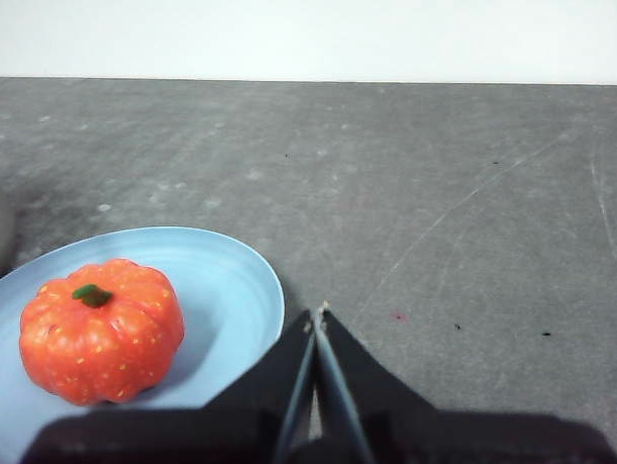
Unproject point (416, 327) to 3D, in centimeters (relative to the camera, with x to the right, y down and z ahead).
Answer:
(6.9, 6.1, 28.9)

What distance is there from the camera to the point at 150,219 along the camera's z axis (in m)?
0.41

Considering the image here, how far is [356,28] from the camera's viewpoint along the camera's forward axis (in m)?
0.70

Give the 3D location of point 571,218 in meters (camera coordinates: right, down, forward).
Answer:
(0.220, -0.011, 0.380)

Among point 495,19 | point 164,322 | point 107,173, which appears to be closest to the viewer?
point 164,322

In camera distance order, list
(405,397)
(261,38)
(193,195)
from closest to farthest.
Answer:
(405,397) < (193,195) < (261,38)

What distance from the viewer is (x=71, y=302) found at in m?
0.24

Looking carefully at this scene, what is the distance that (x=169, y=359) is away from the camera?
9.73 inches

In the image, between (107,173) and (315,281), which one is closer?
(315,281)

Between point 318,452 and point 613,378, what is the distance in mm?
241

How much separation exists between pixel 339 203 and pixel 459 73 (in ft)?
1.35

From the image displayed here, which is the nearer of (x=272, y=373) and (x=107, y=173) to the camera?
(x=272, y=373)

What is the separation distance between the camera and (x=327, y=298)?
1.035 feet

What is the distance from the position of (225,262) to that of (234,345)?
7.3 cm

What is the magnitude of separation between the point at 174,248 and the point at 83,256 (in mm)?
64

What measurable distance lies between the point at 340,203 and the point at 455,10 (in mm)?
416

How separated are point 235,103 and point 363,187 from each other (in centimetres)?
31.0

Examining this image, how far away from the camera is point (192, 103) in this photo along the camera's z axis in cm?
67.4

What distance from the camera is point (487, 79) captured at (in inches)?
27.56

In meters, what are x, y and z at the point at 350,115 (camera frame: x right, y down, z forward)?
(0.057, -0.155, 0.606)

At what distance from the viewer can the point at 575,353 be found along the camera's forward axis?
26.6 cm

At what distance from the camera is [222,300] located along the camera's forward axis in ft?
1.03
